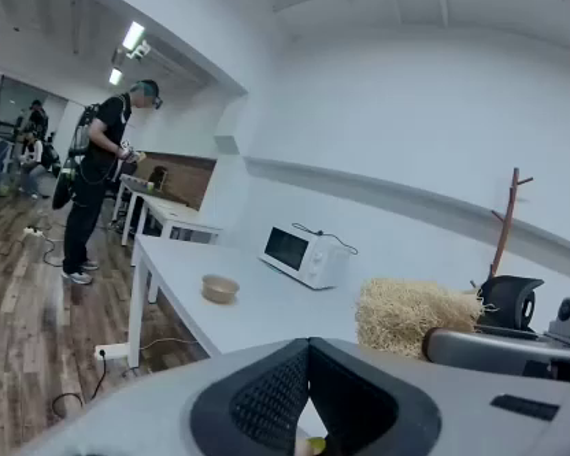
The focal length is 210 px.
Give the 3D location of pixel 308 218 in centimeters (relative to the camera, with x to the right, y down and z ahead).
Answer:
(18.9, -7.7, 162.3)

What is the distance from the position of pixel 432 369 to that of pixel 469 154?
4.596ft

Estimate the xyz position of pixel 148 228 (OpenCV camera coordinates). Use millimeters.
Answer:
(-2416, -18, 3366)

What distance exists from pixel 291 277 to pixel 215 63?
195.9 cm

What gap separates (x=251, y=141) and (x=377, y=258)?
64.66 inches

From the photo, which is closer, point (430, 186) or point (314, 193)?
point (430, 186)

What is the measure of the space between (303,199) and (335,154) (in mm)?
449

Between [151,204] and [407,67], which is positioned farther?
[151,204]

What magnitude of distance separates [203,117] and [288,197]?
2.355m

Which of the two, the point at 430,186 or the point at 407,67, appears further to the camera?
the point at 407,67

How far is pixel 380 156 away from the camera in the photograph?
123.1 centimetres

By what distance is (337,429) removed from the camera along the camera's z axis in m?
0.074

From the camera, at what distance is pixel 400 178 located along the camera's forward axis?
3.692 feet

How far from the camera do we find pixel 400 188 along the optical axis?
1.188 m

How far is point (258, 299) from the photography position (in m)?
0.674

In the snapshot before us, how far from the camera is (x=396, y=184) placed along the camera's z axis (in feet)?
3.799

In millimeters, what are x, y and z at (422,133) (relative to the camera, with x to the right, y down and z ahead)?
(858, -616, 1087)

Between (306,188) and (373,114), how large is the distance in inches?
30.51

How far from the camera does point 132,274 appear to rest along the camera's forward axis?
179.2 centimetres

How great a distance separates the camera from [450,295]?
0.103 m

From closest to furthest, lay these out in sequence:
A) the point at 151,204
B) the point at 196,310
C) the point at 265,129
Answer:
1. the point at 196,310
2. the point at 151,204
3. the point at 265,129

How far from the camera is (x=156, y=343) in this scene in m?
1.126

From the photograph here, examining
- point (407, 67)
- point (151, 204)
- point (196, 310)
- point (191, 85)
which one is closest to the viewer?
point (196, 310)
